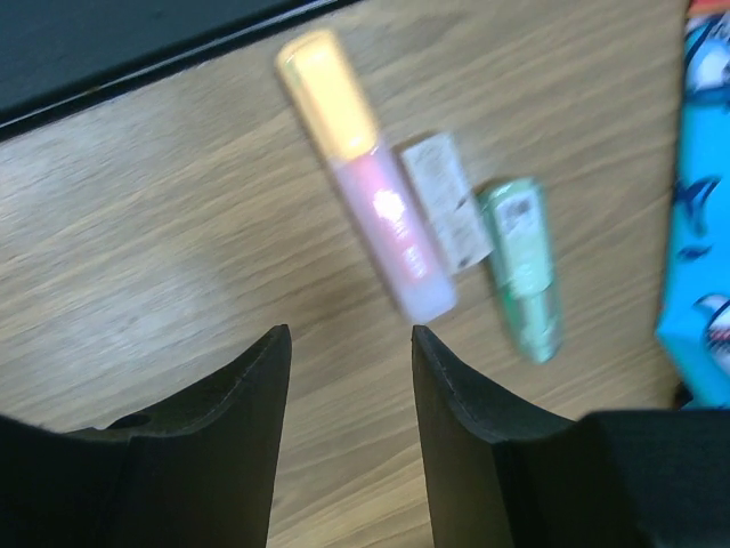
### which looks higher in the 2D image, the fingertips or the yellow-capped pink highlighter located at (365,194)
the yellow-capped pink highlighter located at (365,194)

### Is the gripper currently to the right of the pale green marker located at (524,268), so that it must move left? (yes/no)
no

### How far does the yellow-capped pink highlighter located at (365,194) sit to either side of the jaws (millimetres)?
right by 6 mm

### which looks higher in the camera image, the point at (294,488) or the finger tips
the finger tips

